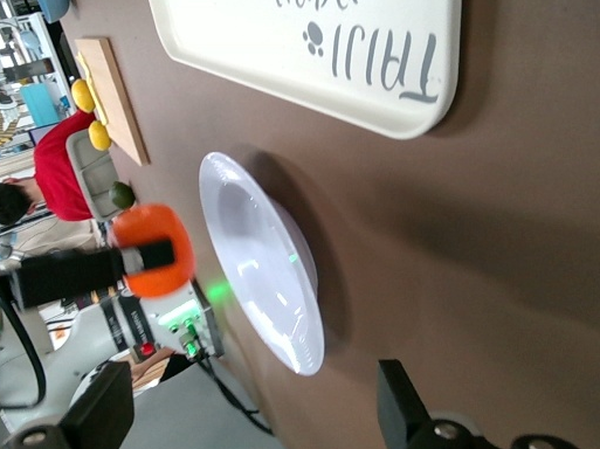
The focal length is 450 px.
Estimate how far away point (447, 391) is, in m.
0.282
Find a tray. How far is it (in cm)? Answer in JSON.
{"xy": [332, 16], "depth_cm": 24.0}
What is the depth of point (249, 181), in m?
0.347
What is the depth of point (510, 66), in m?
0.167
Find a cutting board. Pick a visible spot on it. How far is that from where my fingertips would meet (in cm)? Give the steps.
Where the fingertips would meet: pixel (254, 370), depth ≈ 16.4 cm
Cutting board: pixel (96, 50), depth ≈ 83.7 cm
Forward = object depth − fingertip depth = 83.7 − 16.4 = 67.3 cm
Right of the fingertips ≈ -33.9 cm
Down from the fingertips ≈ -34.7 cm
Distance = √(forward² + right² + down²) = √(67.3² + (-33.9)² + (-34.7)²) = 83.0 cm
